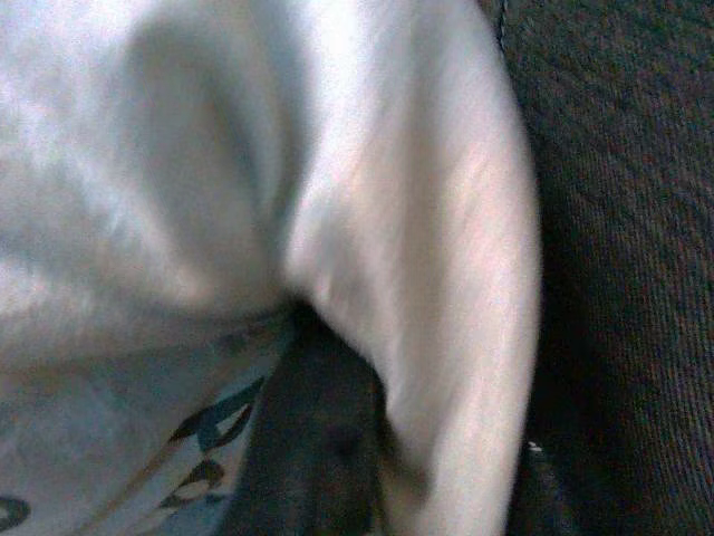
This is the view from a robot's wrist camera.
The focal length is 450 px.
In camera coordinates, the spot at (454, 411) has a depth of 6.0 centimeters.
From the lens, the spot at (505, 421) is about 5.8 centimeters away.
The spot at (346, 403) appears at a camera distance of 6.1 centimeters.
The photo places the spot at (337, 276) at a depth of 6.0 centimeters.
